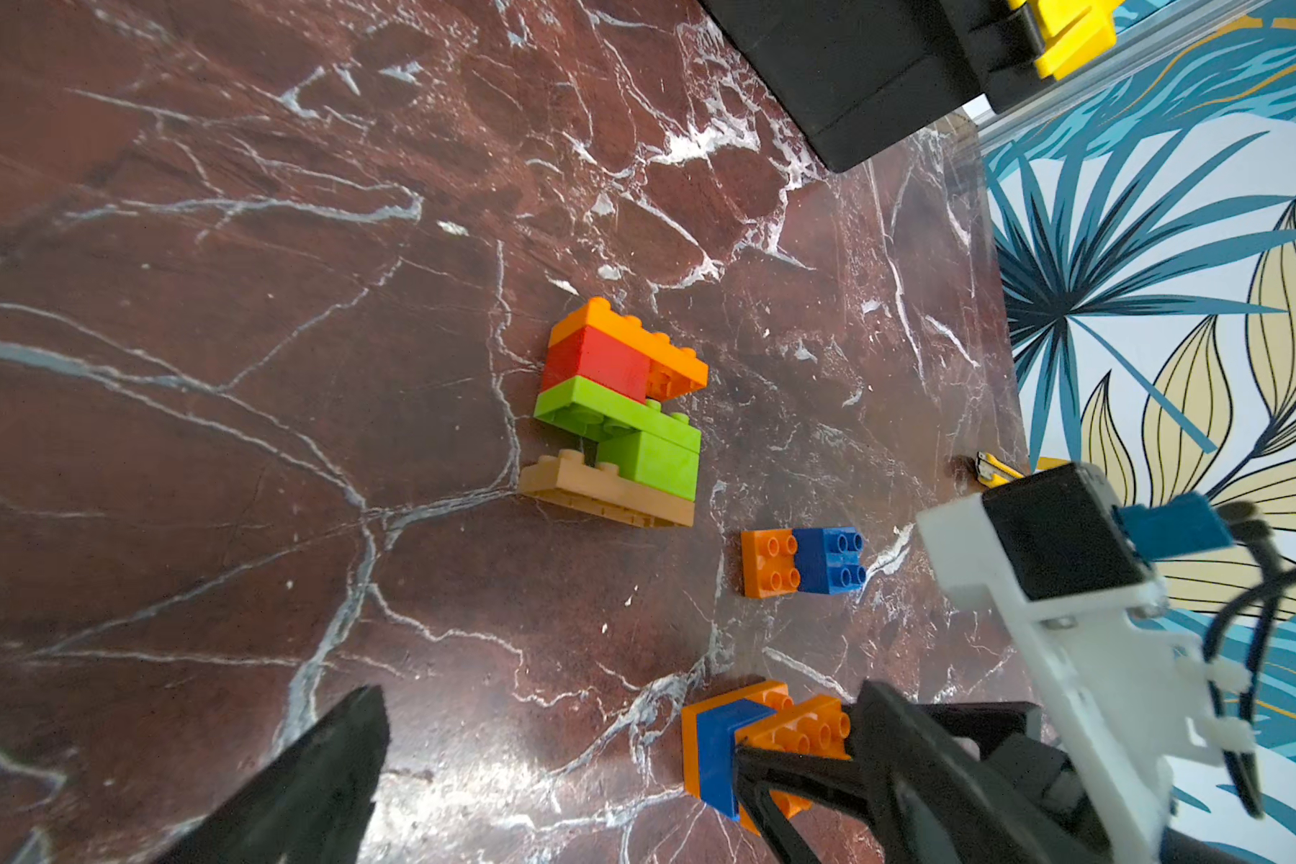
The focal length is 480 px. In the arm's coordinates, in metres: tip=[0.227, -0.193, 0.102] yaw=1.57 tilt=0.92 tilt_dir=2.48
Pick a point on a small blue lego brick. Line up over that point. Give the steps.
Small blue lego brick: at (829, 547)
Going straight down, the gripper lands at: (452, 636)
Error right in the image ≈ 0.185 m
Error up in the image ≈ 0.025 m
Image right, in the arm's axes = (cos(yaw), sin(yaw)) = (cos(1.57), sin(1.57)) = (0.001, 1.000)
Image up, in the arm's axes = (-sin(yaw), cos(yaw)) = (-1.000, 0.001)
Move = error right × image right + error up × image up = 0.185 × (0.001, 1.000) + 0.025 × (-1.000, 0.001) = (-0.025, 0.185) m
Target = tip + move = (0.227, -0.193) + (-0.025, 0.185) = (0.202, -0.008) m
Length of the move = √((-0.025)² + 0.185²) = 0.187 m
Lined up to begin with (within 0.02 m)? 0.187 ≥ 0.02, so no
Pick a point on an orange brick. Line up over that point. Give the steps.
Orange brick: at (767, 547)
Going straight down, the gripper lands at: (452, 636)
Error right in the image ≈ 0.153 m
Error up in the image ≈ 0.026 m
Image right, in the arm's axes = (cos(yaw), sin(yaw)) = (cos(1.57), sin(1.57)) = (0.001, 1.000)
Image up, in the arm's axes = (-sin(yaw), cos(yaw)) = (-1.000, 0.001)
Move = error right × image right + error up × image up = 0.153 × (0.001, 1.000) + 0.026 × (-1.000, 0.001) = (-0.026, 0.153) m
Target = tip + move = (0.227, -0.193) + (-0.026, 0.153) = (0.201, -0.040) m
Length of the move = √((-0.026)² + 0.153²) = 0.155 m
Lined up to begin with (within 0.02 m)? 0.155 ≥ 0.02, so no
